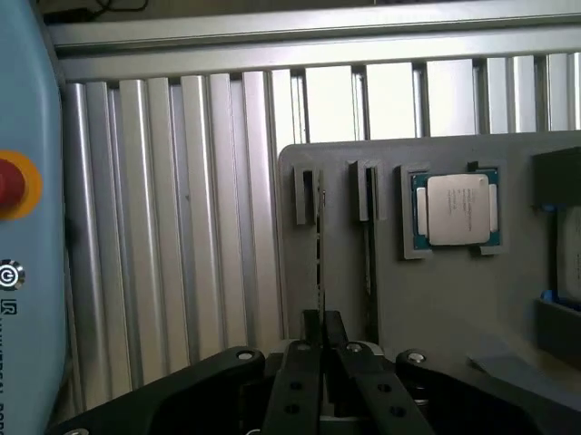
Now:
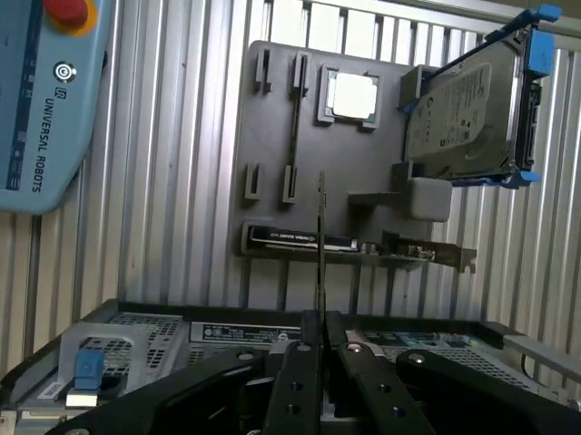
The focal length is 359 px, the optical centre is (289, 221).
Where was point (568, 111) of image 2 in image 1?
out of view
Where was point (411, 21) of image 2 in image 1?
[534, 54]
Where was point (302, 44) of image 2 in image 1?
[360, 132]
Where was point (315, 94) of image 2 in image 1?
[395, 215]
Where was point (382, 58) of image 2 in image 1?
[493, 122]
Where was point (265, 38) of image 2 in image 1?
[301, 134]
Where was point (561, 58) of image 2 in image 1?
out of view
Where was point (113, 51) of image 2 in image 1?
[87, 201]
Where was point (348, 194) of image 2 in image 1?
[466, 358]
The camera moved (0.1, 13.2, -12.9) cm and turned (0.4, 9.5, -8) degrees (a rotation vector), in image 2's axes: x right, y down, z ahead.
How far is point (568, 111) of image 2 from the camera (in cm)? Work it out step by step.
Match in image 1: out of view, so can't triangulate
Depth by eye ≈ 42.6 cm
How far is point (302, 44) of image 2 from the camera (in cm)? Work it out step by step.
Match in image 1: (360, 132)
Lens distortion: small
With the camera's turn undone = (360, 132) rotated by (-0.4, -9.5, 8) degrees = (311, 143)
Parallax in y = 143 - 44 = 99 px
Pixels from centre = 143 - 221 = -78 px
Depth = (focal length · move down - pixels from centre · move ahead) / parallax = (359 · 13.2 - (-78) · (-12.9)) / 99 = (4738.8 - 1006.2) / 99 = 3732.6 / 99 = 37.7 cm
